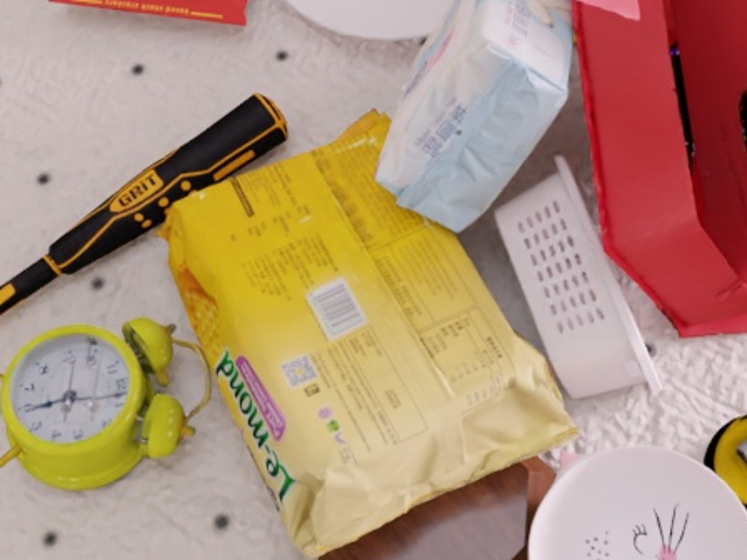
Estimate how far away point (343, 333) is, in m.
0.800
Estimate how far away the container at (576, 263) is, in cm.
85.4
